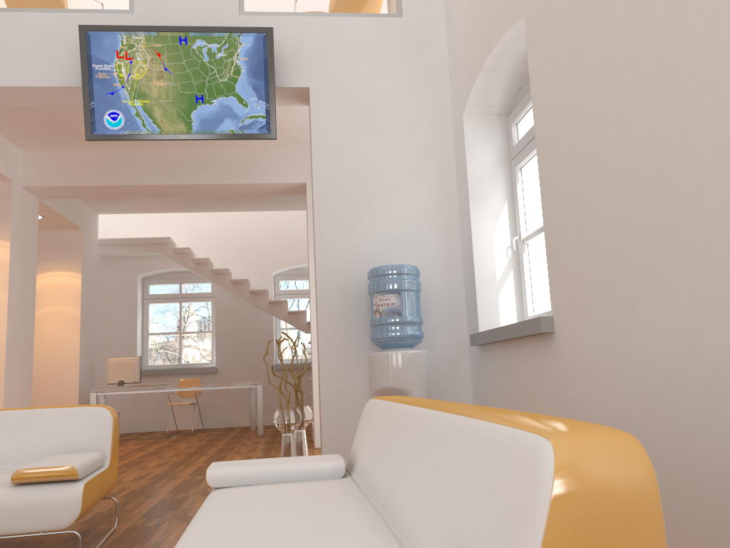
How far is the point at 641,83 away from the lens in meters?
2.29

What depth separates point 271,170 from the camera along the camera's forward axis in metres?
7.33

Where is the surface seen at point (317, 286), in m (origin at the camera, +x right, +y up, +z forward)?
(-0.35, -0.09, 4.69)

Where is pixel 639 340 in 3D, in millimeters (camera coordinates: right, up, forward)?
(1025, -246, 2357)

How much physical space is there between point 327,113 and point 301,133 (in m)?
2.05

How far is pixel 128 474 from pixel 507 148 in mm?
4174

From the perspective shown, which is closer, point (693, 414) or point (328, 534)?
point (328, 534)

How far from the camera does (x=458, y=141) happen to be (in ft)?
16.0

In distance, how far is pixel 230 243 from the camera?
1111 centimetres

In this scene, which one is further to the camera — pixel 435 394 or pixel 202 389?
pixel 202 389

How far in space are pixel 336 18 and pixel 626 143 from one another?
3299 mm

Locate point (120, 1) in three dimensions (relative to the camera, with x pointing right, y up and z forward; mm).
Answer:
(-1901, 2123, 4923)

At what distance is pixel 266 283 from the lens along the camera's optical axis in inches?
435

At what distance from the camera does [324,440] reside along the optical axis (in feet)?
14.8

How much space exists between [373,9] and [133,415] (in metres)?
8.00

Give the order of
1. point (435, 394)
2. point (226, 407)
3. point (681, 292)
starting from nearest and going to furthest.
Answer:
point (681, 292) → point (435, 394) → point (226, 407)

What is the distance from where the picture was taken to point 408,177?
16.1 ft

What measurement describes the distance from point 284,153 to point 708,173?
5892 mm

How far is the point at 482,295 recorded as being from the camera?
449cm

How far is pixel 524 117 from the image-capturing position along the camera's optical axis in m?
4.48

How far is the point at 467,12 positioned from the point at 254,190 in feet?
12.4

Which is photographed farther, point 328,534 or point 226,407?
point 226,407

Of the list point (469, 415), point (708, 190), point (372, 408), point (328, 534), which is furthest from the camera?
point (372, 408)
